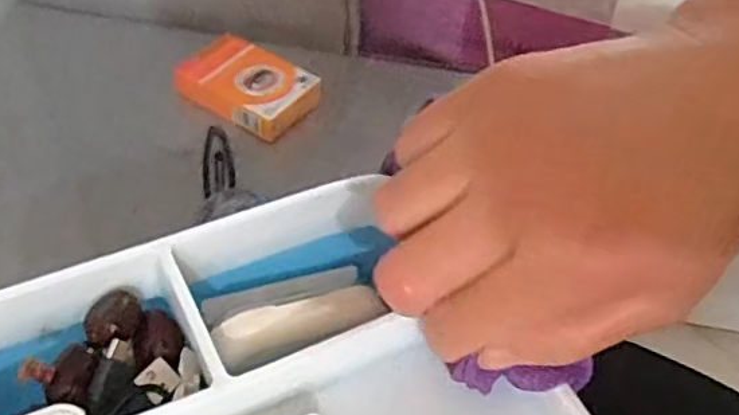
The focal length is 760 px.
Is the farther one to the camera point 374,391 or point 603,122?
point 374,391

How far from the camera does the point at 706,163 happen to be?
0.214 metres

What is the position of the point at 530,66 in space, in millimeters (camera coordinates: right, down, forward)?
(48, -42, 231)

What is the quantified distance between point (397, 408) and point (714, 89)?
0.450 feet

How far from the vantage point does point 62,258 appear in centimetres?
46.8

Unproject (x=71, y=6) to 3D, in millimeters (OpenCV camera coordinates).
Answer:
(-235, -160, 582)

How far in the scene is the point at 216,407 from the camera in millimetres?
233

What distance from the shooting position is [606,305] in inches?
8.76

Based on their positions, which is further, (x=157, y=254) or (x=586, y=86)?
(x=157, y=254)

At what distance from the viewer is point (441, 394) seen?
0.847ft

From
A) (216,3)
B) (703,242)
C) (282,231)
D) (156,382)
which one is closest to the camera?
(703,242)

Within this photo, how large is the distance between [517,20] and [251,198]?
0.990 feet

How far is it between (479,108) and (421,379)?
9.5 centimetres

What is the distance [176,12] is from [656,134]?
439 mm

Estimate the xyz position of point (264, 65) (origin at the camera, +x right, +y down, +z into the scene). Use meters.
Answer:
(-0.072, -0.098, 0.515)

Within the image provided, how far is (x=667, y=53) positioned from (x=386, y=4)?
40.2cm

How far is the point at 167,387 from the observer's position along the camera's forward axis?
9.91 inches

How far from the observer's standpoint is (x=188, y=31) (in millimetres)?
579

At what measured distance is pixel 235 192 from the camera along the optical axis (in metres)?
0.393

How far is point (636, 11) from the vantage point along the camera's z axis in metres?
0.591

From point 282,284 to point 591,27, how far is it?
0.386 m

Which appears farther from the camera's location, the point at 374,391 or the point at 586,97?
the point at 374,391

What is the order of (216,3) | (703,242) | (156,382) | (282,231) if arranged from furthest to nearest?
(216,3), (282,231), (156,382), (703,242)
